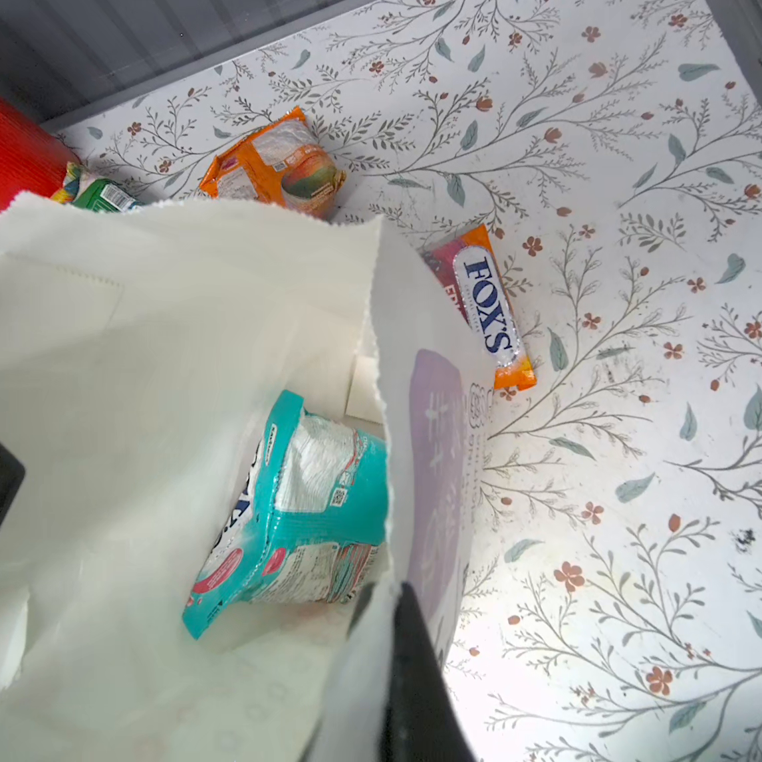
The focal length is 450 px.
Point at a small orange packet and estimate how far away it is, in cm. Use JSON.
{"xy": [463, 264], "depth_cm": 37.2}
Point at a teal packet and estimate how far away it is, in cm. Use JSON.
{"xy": [304, 533], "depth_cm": 25.1}
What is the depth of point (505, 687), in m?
0.320
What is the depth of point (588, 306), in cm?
37.1
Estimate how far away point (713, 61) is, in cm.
39.5
